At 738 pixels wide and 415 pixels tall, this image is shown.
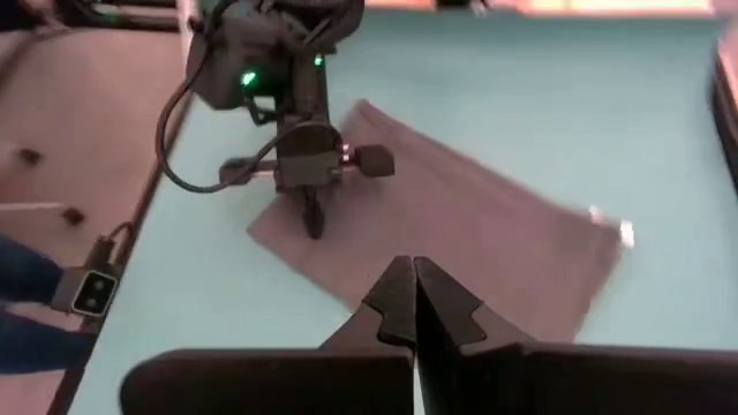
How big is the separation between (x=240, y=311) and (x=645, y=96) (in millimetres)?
648

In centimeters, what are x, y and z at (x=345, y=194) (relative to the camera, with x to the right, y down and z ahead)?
(-3.2, -2.0, 49.7)

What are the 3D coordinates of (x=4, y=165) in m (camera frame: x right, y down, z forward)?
(-1.374, -0.164, 1.391)

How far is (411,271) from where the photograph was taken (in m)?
0.093

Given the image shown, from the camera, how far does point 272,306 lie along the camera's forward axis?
1.480 feet

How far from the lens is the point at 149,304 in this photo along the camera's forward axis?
0.453 metres

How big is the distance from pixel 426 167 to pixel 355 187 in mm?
98

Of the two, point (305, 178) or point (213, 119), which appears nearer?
point (305, 178)

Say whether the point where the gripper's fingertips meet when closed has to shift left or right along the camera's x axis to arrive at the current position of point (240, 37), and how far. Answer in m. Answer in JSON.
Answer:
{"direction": "left", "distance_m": 0.128}

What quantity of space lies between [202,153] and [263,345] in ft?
0.928

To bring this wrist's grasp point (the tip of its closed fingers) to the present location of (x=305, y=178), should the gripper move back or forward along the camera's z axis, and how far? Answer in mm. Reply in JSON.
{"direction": "forward", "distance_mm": 279}

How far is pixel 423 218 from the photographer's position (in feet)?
1.558

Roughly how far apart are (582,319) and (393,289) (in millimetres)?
420

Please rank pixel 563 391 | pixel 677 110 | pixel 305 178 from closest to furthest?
pixel 563 391 < pixel 305 178 < pixel 677 110

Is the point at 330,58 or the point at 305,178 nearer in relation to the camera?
the point at 305,178

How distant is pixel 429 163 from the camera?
497mm

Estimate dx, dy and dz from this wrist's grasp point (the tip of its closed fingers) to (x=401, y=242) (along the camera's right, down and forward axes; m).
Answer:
(0.029, 0.023, 0.356)

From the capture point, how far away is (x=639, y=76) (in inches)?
22.52

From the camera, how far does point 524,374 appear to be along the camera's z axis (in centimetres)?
4.2

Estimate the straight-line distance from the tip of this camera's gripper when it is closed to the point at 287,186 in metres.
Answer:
0.297

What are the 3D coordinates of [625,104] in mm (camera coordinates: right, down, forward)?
(378, -155, 547)

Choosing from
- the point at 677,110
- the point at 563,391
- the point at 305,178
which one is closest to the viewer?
the point at 563,391

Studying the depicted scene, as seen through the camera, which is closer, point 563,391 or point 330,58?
point 563,391

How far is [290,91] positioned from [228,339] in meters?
0.289

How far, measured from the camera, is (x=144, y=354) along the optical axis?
425mm

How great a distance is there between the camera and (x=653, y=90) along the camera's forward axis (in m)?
0.559

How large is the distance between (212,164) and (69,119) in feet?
4.641
